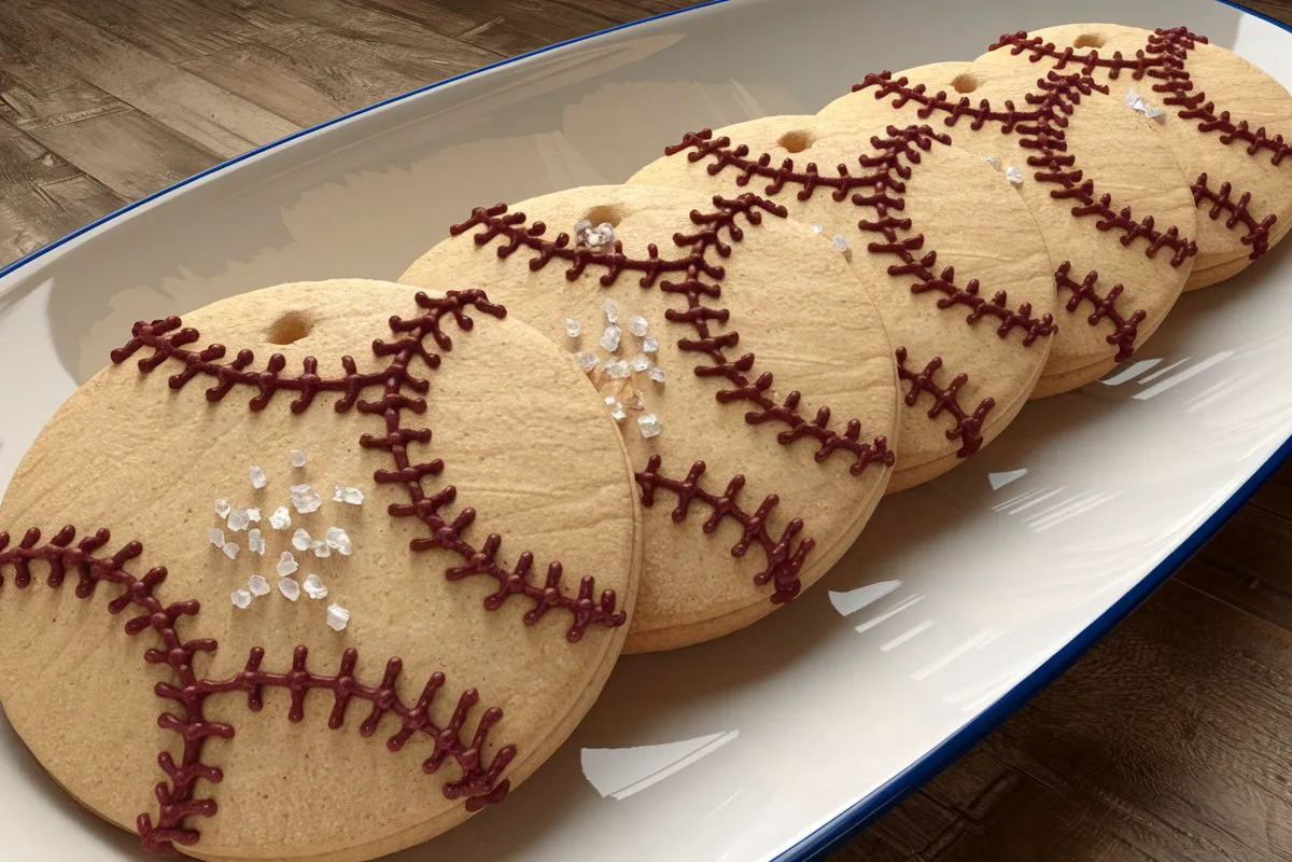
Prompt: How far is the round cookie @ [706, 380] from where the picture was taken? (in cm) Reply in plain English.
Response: That's 21.8 cm.

